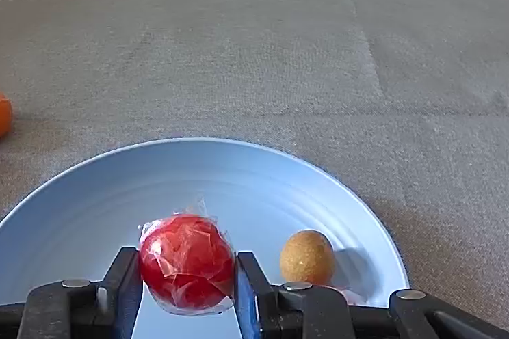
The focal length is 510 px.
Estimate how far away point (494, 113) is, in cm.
31.2
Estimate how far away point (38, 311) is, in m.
0.091
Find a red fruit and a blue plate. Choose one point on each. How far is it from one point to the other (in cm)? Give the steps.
Red fruit: pixel (187, 264), depth: about 13.3 cm
Blue plate: pixel (69, 227), depth: about 26.0 cm
Difference in the image plane: about 6.3 cm
Depth difference = 26.0 - 13.3 = 12.7 cm
Total distance = sqrt(difference in the image plane^2 + depth difference^2) = sqrt(6.3^2 + 12.7^2) = 14.2 cm
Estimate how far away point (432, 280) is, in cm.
22.6
